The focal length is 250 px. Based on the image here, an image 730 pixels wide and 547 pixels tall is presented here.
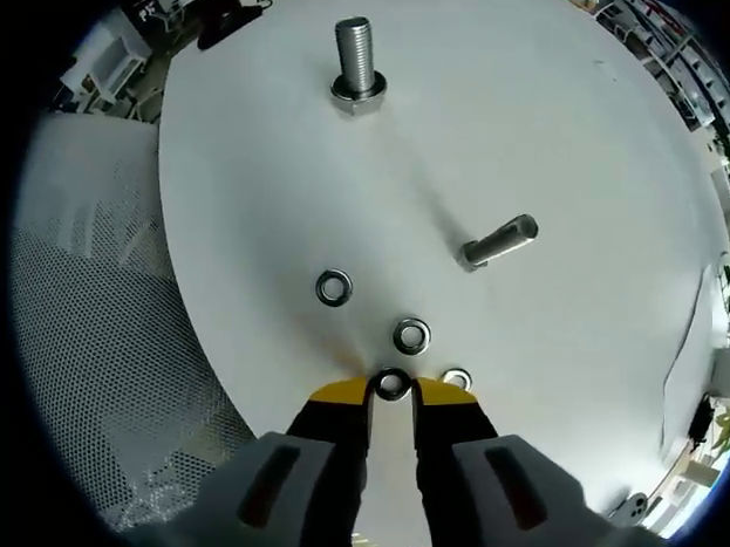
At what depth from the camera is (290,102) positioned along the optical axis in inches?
5.86

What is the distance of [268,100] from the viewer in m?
0.15

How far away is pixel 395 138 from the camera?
137 mm

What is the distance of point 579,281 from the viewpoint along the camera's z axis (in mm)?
117

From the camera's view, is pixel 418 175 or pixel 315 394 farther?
pixel 418 175

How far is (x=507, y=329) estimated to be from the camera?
12.0 centimetres

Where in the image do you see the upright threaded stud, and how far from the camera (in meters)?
[357, 61], 0.100 meters

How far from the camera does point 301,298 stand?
5.18 inches

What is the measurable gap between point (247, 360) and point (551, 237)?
203mm

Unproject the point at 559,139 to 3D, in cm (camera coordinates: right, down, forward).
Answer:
(15.1, -10.7, 12.8)

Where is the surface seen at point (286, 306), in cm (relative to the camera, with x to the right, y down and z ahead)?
(-4.4, 1.8, 13.2)

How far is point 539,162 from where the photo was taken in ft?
0.42

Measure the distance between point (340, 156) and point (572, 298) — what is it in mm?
173

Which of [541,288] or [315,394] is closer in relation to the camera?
[315,394]

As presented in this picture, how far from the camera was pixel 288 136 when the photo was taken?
0.14 metres

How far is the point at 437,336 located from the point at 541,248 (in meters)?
0.09

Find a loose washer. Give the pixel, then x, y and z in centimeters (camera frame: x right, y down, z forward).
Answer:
(333, 287), at (-1.7, 0.7, 13.0)

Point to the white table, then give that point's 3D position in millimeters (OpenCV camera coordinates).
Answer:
(577, 169), at (161, -81, 125)

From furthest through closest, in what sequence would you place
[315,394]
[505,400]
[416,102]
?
[416,102], [505,400], [315,394]

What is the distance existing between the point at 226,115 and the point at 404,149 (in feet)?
0.52
